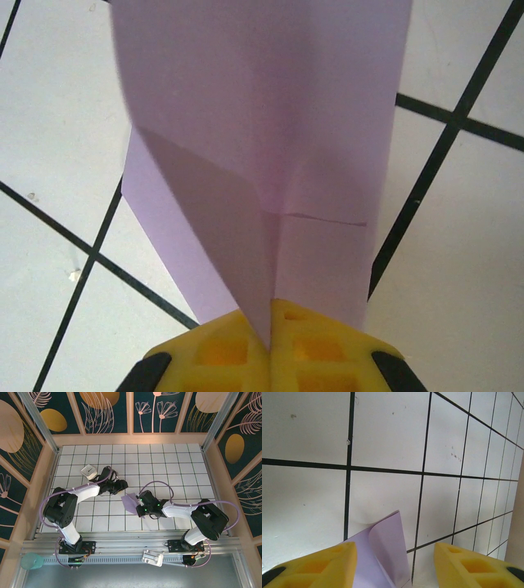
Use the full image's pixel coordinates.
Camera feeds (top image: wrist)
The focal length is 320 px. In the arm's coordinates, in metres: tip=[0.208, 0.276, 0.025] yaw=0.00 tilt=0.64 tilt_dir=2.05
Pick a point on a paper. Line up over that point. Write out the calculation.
Paper: pixel (270, 122)
Where the gripper would land: (283, 306)
Error right in the picture ≈ -0.002 m
Error up in the picture ≈ 0.063 m
Picture right, in the arm's axes = (cos(yaw), sin(yaw)) = (cos(0.00), sin(0.00)) = (1.000, 0.000)
Picture up, in the arm's axes = (-sin(yaw), cos(yaw)) = (0.000, 1.000)
Move = error right × picture right + error up × picture up = -0.002 × (1.000, 0.000) + 0.063 × (0.000, 1.000) = (-0.002, 0.063) m
New position = tip + move = (0.208, 0.276) + (-0.002, 0.063) = (0.206, 0.339) m
Length of the move = √((-0.002)² + 0.063²) = 0.063 m
Lined up before the move (within 0.02 m)? 0.063 ≥ 0.02, so no
